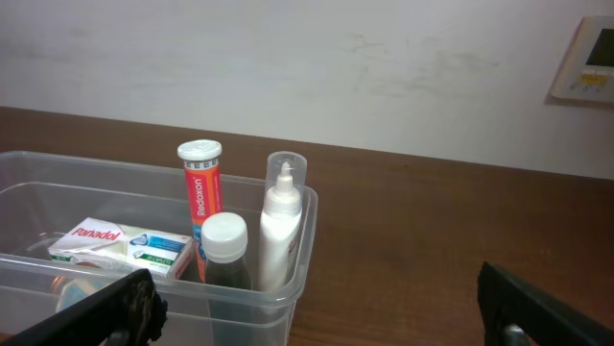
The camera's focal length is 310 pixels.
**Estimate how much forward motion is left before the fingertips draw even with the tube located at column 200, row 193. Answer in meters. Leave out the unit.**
0.153

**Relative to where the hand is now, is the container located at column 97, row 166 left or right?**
left

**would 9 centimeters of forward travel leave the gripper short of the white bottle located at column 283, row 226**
Yes

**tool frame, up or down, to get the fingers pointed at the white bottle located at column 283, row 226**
down

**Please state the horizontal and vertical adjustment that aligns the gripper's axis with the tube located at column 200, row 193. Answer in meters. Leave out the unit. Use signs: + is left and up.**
0.087, -0.051

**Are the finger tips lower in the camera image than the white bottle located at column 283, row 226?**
Yes

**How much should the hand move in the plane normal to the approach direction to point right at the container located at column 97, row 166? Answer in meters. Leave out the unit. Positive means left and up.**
0.207, -0.052

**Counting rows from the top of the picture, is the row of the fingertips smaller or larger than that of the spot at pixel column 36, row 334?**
Smaller

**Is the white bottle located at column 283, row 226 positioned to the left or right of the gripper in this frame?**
left

